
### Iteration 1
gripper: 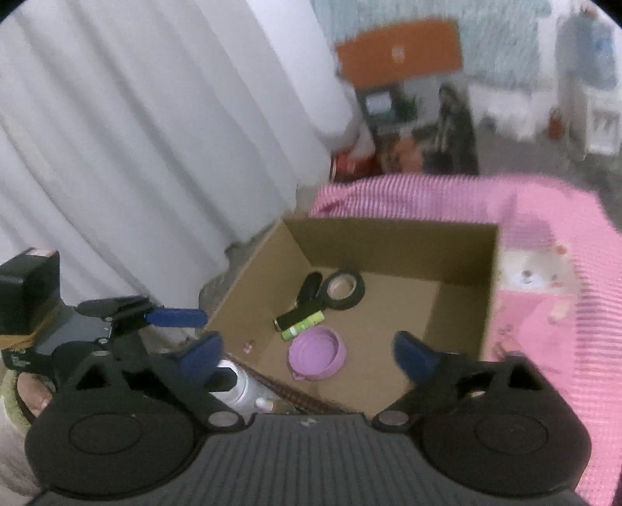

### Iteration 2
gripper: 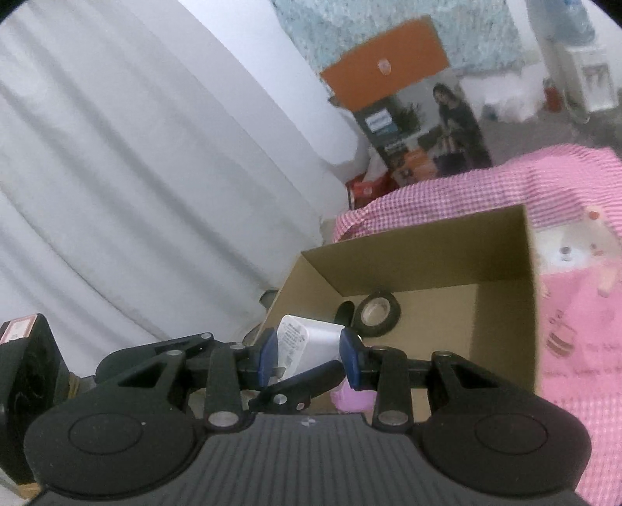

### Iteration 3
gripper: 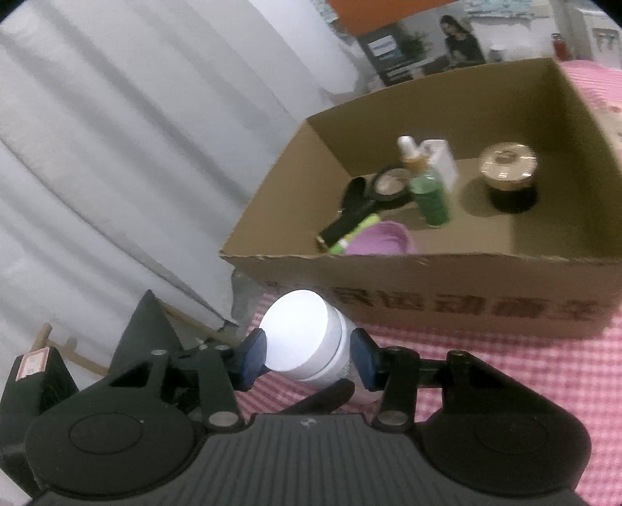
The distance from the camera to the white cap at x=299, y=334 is 13.2cm.
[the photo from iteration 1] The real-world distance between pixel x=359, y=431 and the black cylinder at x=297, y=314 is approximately 38.5cm.
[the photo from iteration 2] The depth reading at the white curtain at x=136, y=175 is 95.4cm.
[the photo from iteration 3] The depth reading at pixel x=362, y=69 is 137.1cm.
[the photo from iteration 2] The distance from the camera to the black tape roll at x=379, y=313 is 39.2cm.
